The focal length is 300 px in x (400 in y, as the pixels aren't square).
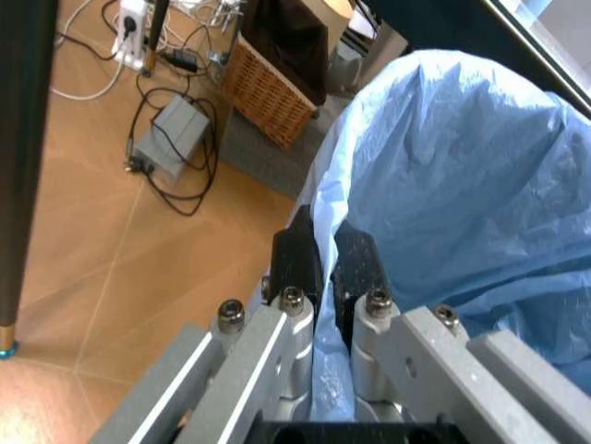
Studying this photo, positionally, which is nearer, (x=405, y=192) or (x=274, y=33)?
(x=405, y=192)

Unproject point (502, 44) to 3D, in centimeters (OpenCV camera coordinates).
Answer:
(14.5, -9.3, 20.7)

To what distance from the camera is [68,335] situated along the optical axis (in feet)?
2.159

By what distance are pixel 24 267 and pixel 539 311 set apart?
653 mm

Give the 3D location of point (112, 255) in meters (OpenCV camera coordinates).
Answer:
(-0.476, 0.065, 0.775)

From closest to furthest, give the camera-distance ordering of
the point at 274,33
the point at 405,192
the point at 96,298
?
the point at 405,192, the point at 96,298, the point at 274,33

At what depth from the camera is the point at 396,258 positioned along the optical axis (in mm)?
210

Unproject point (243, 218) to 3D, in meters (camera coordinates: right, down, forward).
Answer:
(-0.176, -0.010, 1.041)

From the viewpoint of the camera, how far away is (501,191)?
0.183 m

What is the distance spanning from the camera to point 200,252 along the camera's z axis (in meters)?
0.906

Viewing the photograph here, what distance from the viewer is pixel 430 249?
0.667 ft

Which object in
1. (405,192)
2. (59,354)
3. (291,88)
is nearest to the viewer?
(405,192)

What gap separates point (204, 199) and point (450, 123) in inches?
36.22

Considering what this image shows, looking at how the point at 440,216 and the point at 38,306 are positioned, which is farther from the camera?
the point at 38,306

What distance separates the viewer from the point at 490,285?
203 millimetres

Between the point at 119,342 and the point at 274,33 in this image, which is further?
the point at 274,33

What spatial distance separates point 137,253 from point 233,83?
506mm

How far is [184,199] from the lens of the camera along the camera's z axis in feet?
3.140

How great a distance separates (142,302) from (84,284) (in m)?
0.134

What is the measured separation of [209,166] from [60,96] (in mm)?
458

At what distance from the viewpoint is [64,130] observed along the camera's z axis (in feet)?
2.792

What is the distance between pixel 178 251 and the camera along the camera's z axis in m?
0.872
